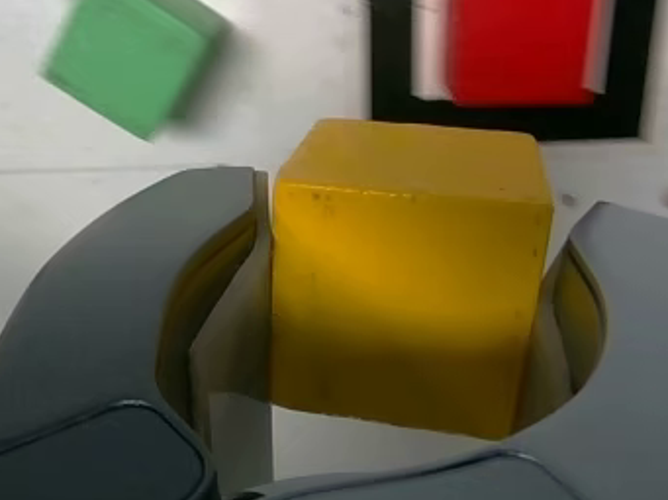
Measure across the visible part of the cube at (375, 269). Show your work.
True size ~ 3.5 cm
Edge pixels: (273, 257), (539, 290)
Apparent size = sqrt((539 - 273)**2 + (290 - 257)**2) = 268 px
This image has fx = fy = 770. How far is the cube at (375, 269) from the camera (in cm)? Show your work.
Depth = focal length * true size / apparent size = 770 * 3.5 / 268 = 10.1 cm
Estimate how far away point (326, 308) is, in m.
0.107
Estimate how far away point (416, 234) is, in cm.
9.9
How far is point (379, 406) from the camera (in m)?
0.111
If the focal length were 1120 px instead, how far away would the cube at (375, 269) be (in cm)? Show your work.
Depth = focal length * true size / apparent size = 1120 * 3.5 / 268 = 14.6 cm
